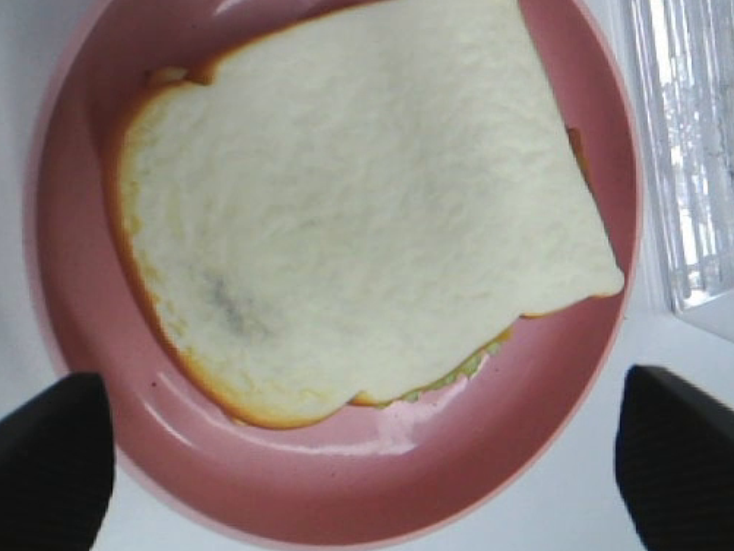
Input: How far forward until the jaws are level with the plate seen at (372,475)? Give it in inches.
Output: around 4 inches
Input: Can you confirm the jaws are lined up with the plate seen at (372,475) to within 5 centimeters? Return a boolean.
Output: false
